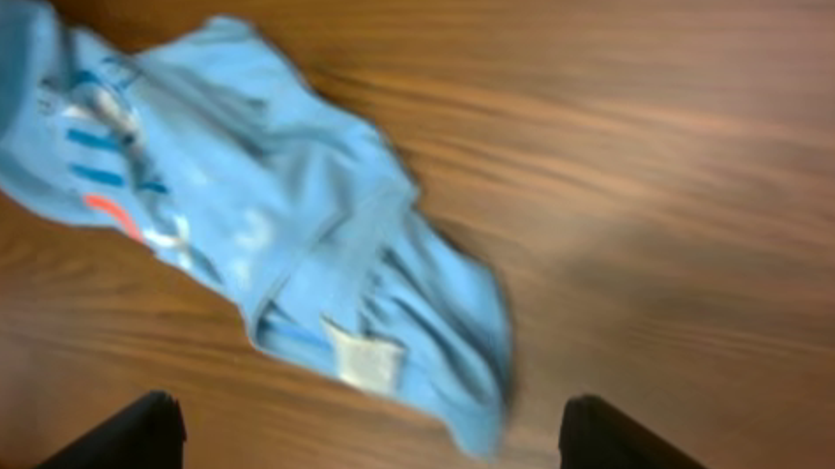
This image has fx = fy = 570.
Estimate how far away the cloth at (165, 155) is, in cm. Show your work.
True size ~ 14.9 cm
Opposite edges: (121, 229), (246, 24)
Apparent size = sqrt((246 - 121)**2 + (229 - 24)**2) = 240 px
Depth = focal length * true size / apparent size = 570 * 14.9 / 240 = 35.4 cm
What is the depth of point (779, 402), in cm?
24.0
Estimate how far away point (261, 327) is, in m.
0.338
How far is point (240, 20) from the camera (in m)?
0.355
